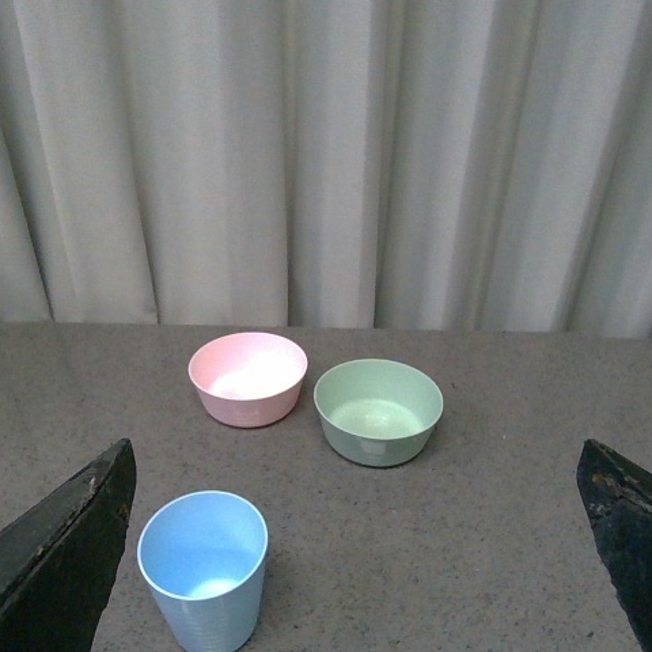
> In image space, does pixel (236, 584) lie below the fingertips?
Yes.
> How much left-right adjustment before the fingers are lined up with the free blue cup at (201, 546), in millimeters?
77mm to the left to line up with the free blue cup at (201, 546).
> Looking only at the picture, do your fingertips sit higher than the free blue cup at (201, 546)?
Yes.
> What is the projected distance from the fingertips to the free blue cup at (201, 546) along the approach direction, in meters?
The free blue cup at (201, 546) is 0.171m ahead.
